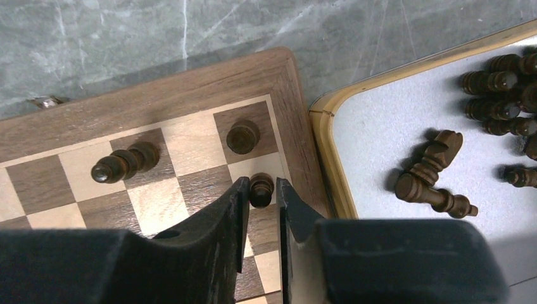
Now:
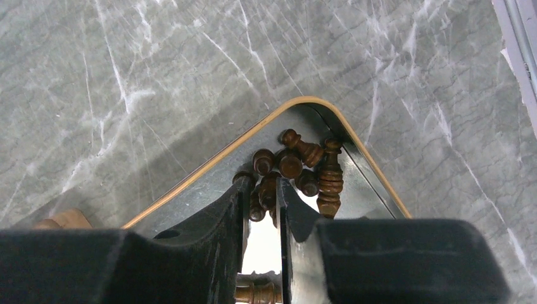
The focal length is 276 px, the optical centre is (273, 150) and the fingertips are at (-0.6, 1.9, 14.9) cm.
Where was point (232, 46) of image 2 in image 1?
out of view
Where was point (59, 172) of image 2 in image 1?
[284, 9]
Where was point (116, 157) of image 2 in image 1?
[352, 14]
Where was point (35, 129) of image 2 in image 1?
out of view
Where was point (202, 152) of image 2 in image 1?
[440, 41]
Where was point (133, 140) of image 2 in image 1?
[377, 2]
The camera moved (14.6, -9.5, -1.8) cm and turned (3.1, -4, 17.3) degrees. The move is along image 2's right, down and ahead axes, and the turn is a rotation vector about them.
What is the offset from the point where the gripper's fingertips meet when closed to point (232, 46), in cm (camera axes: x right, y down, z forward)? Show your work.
Same point in image 1: out of view, so can't triangulate
Depth by eye ≈ 18.6 cm
Right of the camera = (x - centre x) × depth / focal length = (232 - 273) × 18.6 / 276 = -2.8 cm
Down from the camera = (y - centre y) × depth / focal length = (46 - 150) × 18.6 / 276 = -7.0 cm
Offset = (right, down, depth) - fingertips = (-2.8, -7.0, 18.6) - (-0.6, 1.9, 14.9) = (-2.2, -8.9, 3.7) cm
Between the fingers? no
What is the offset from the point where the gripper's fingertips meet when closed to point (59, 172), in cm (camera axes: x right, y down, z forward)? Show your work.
Same point in image 1: (284, 9)
Lens distortion: small
With the camera's turn undone = (284, 9) rotated by (-3.1, 4, -17.3) degrees = (263, 27)
Shift in x = 263 - 59 = 204 px
Pixels from centre = 263 - 273 = -10 px
Depth = (focal length × move right - pixels from centre × move ahead) / shift = (276 × 14.6 - (-10) × (-1.8)) / 204 = (4029.6 - 18) / 204 = 4011.6 / 204 = 19.7 cm
Right of the camera ≈ -15.5 cm
Down from the camera ≈ 1.6 cm
Offset = (right, down, depth) - fingertips = (-15.5, 1.6, 19.7) - (-0.6, 1.9, 14.9) = (-14.9, -0.3, 4.8) cm
Between the fingers? no
